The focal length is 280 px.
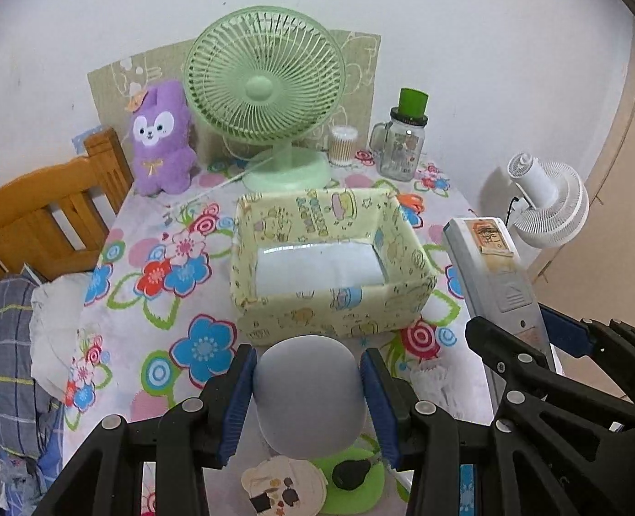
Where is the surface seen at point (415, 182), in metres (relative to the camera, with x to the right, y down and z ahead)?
(0.204, -0.159, 0.549)

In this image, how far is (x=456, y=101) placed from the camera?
55.9 cm

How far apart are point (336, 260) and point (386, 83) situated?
42.9 cm

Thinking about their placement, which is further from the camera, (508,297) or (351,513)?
(351,513)

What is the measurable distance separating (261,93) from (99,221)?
0.583 m

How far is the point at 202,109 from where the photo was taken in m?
0.334

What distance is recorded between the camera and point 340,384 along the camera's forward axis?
4.03 inches

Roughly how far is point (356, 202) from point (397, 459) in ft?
1.059

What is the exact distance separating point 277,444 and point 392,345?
0.239m

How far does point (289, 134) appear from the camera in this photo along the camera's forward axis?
38.5cm

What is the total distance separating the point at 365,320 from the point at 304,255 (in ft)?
0.462

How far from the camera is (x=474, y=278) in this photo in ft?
0.440

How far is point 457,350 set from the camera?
30.8 centimetres

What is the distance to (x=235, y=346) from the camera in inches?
11.90

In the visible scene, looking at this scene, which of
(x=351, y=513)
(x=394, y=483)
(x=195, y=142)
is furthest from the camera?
(x=195, y=142)

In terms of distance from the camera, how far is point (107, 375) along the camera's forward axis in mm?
256

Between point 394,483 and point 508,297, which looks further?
point 394,483

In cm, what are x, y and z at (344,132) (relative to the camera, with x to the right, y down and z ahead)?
(5.6, -25.4, 52.7)

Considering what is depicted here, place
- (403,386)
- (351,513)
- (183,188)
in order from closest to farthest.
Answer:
(403,386)
(351,513)
(183,188)

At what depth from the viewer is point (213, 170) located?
54.9cm

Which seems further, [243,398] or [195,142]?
[195,142]

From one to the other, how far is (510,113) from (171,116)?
2.766 feet

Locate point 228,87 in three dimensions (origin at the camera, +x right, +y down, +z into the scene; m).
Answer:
(-0.109, -0.218, 0.295)
